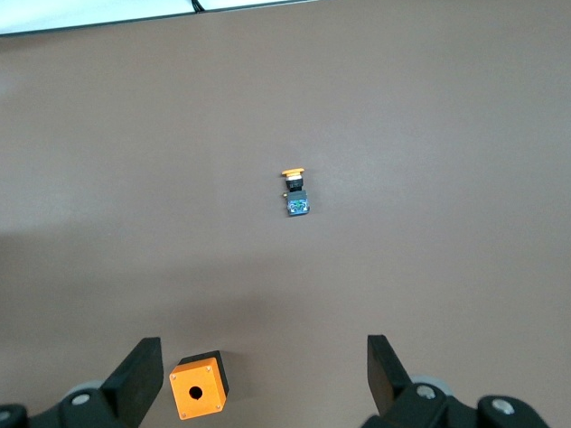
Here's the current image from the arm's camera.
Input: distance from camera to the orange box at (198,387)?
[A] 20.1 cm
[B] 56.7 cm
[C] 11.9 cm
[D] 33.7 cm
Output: B
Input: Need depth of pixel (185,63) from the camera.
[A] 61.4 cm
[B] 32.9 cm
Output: A
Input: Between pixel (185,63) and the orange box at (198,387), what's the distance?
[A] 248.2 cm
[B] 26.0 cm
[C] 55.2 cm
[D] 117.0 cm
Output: C
